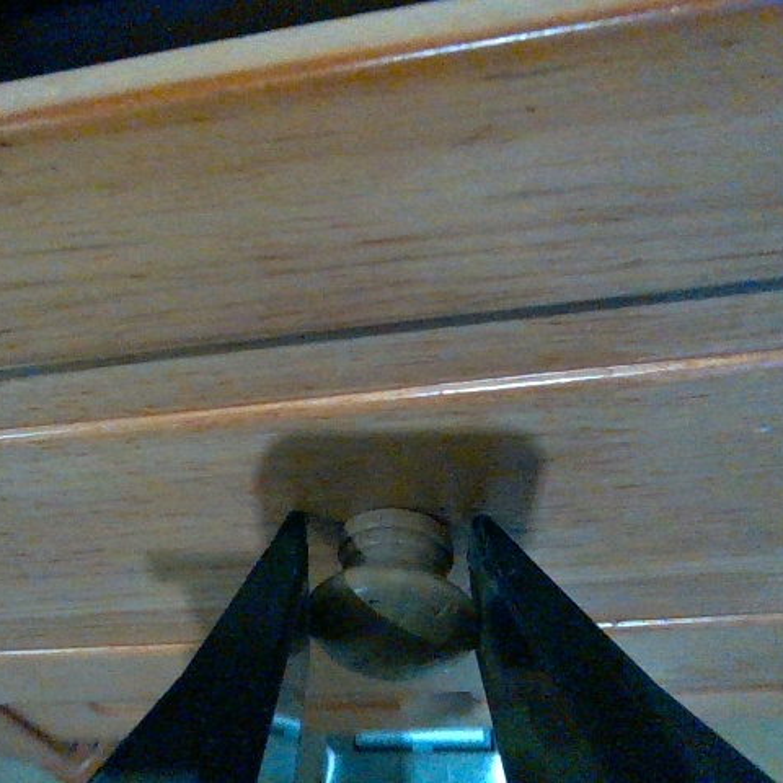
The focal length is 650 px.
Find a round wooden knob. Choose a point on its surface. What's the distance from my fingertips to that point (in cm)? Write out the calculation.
Where the fingertips would meet: pixel (386, 538), depth: about 10.2 cm
Round wooden knob: pixel (389, 619), depth: about 8.6 cm
Ahead = object depth - fingertip depth = 8.6 - 10.2 = -1.6 cm
Right of the fingertips: about -0.1 cm
Down from the fingertips: about 0.8 cm
Distance = sqrt(ahead^2 + right^2 + down^2) = sqrt((-1.6)^2 + (-0.1)^2 + 0.8^2) = 1.8 cm
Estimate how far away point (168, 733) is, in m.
0.060
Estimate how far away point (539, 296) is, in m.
0.069
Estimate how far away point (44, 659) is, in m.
0.152
